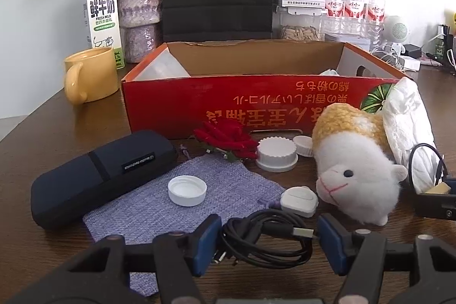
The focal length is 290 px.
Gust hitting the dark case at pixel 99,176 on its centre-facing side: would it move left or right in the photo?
Left
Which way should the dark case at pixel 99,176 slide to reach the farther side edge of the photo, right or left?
Right
